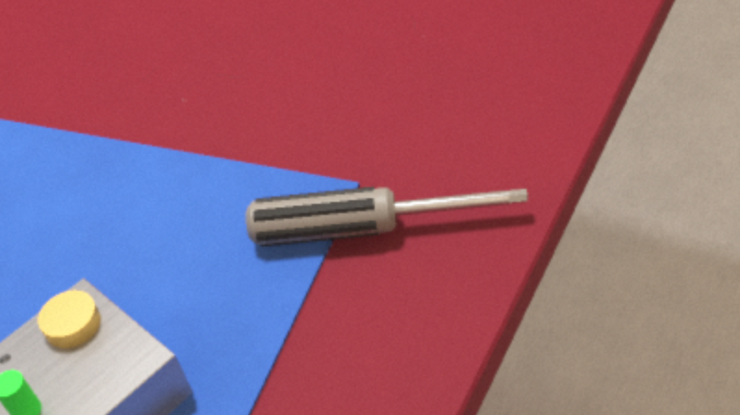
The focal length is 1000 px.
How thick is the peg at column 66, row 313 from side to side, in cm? 2.7 cm.
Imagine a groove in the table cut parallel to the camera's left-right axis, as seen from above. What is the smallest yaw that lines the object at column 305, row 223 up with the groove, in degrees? 1 degree.
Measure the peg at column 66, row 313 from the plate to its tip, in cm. 1.0 cm.
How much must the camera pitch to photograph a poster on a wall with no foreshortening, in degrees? 48 degrees.
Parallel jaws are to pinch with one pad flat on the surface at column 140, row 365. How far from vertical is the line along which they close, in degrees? 0 degrees.
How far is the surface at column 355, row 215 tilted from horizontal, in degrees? 52 degrees.
